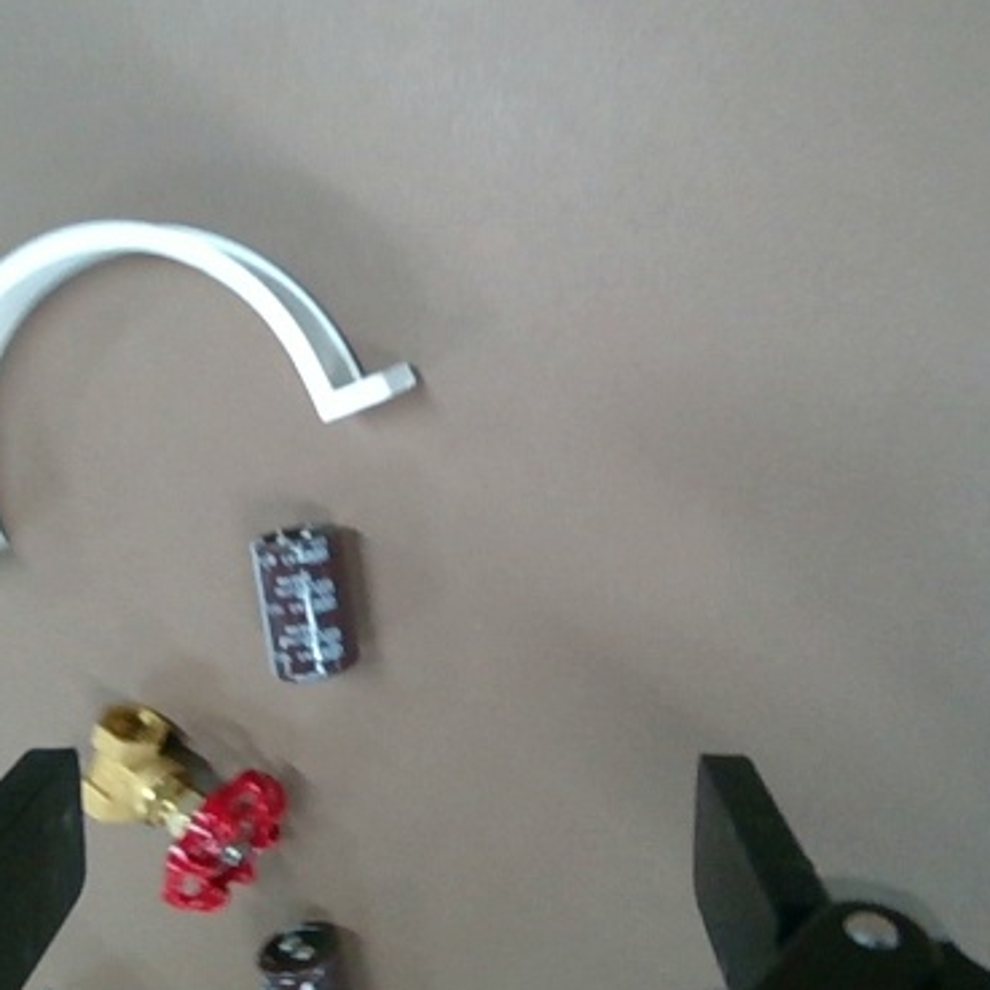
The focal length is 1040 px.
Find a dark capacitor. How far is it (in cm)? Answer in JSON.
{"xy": [309, 605], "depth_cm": 33.6}
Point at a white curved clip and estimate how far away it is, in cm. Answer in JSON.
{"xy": [138, 242], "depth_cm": 34.0}
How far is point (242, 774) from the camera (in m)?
0.35
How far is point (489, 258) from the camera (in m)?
0.33
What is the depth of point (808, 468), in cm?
31.9
